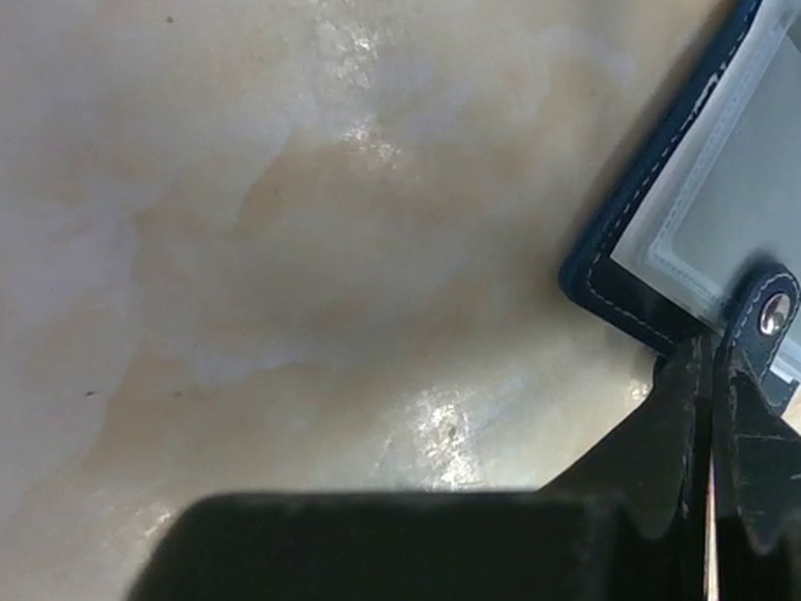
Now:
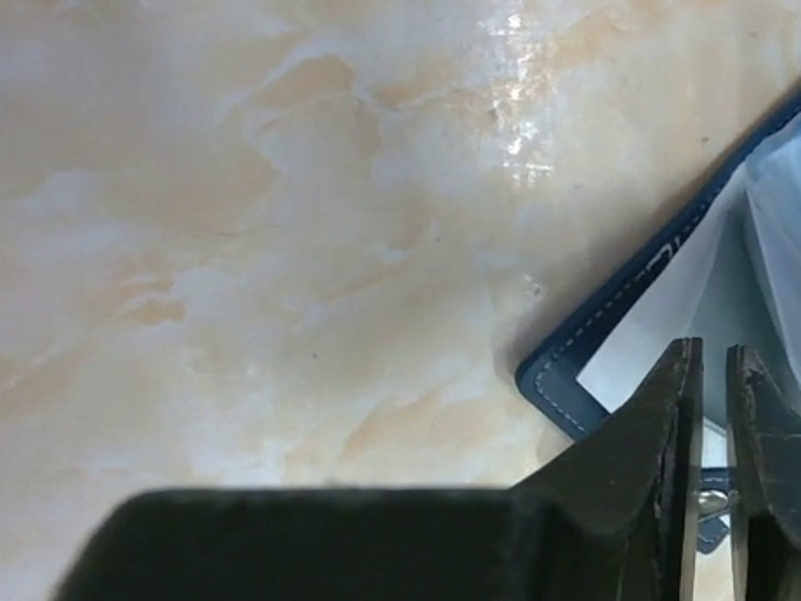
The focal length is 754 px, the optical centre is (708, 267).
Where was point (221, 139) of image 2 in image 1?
out of view
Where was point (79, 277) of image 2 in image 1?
out of view
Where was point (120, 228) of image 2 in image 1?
out of view
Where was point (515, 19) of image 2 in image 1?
out of view
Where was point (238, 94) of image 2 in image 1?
out of view
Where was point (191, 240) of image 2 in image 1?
out of view
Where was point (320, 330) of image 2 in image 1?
out of view
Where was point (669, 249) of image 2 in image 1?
moved
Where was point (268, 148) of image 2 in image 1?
out of view
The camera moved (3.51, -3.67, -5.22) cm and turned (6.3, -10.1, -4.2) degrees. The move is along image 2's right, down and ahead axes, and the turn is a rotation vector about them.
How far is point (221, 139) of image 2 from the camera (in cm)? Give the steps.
In image 1: out of view, so can't triangulate
Estimated depth ≈ 11.8 cm
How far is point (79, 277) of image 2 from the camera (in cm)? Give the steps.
In image 1: out of view, so can't triangulate
Estimated depth ≈ 11.4 cm
